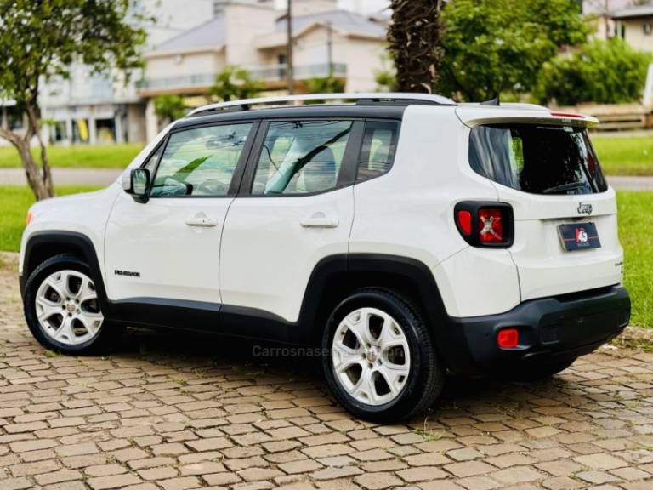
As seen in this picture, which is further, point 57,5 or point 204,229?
point 57,5

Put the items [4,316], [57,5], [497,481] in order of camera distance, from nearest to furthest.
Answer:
[497,481]
[4,316]
[57,5]

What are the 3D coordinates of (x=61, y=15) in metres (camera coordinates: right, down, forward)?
(-3.71, -3.21, 13.80)

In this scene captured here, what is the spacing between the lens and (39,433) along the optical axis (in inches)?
204

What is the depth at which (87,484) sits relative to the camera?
441cm

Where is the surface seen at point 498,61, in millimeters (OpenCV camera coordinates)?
(4265, -4538, 24438)

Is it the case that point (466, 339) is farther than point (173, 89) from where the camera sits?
No

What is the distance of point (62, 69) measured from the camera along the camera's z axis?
48.4ft

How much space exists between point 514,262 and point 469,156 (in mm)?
595

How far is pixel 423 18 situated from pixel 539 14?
737 inches

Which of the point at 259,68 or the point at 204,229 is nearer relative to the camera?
the point at 204,229

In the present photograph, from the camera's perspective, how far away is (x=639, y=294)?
827 centimetres

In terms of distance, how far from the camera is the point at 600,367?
673cm

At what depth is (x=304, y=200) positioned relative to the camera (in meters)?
5.57

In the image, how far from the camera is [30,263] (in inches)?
284

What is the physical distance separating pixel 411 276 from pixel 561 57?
5015cm

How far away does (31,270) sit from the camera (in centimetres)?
722

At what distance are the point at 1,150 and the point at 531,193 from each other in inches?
1967

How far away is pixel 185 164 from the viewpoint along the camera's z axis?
20.8 ft

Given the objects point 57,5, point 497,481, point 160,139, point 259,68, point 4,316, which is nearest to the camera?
point 497,481

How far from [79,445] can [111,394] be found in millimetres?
1019

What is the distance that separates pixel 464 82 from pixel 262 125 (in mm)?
19164

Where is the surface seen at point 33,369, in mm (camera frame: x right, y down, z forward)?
(-1973, 839, 6645)
